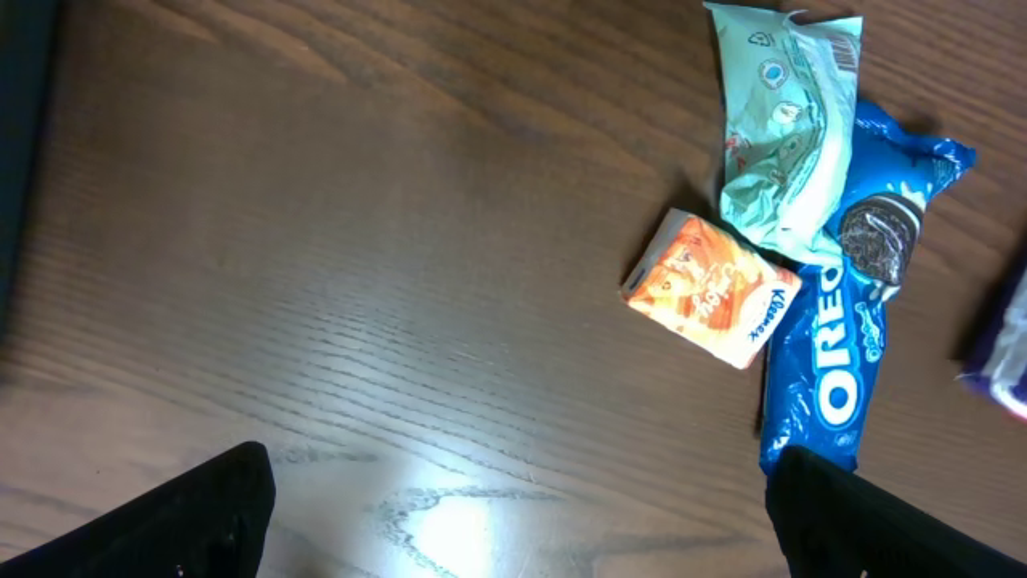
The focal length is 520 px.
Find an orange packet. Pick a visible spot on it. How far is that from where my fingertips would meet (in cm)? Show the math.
Where the fingertips would meet: at (512, 474), depth ~ 9.5 cm
Orange packet: at (703, 286), depth ~ 24.8 cm
Ahead = object depth - fingertip depth = 24.8 - 9.5 = 15.3 cm
Right of the fingertips ~ 8.9 cm
Down from the fingertips ~ -3.5 cm
Distance = sqrt(ahead**2 + right**2 + down**2) = sqrt(15.3**2 + 8.9**2 + (-3.5)**2) = 18.0 cm
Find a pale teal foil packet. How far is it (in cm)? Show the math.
Pixel: (790, 63)
Edges: (726, 131), (849, 141)
Span in pixels = sqrt((849 - 726)**2 + (141 - 131)**2) = 123 px
True span ~ 5.6 cm
Distance = focal length * true span / span in pixels = 520 * 5.6 / 123 = 23.7 cm
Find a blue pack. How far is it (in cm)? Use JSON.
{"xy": [828, 339], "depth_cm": 26.1}
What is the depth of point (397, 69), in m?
0.250
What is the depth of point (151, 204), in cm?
25.1
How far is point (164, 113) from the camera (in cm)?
24.5
